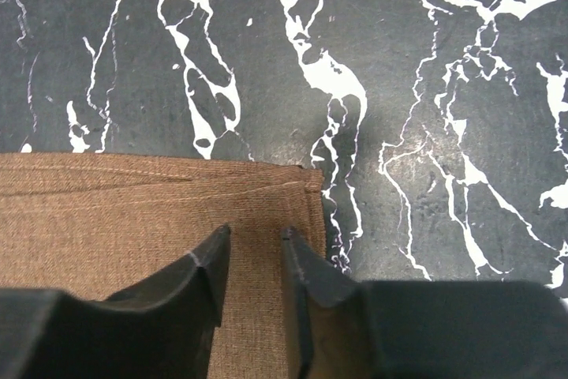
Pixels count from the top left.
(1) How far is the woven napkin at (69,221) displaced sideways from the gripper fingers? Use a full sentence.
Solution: The lateral move that lines the hand up with the woven napkin is 3.7 inches left.
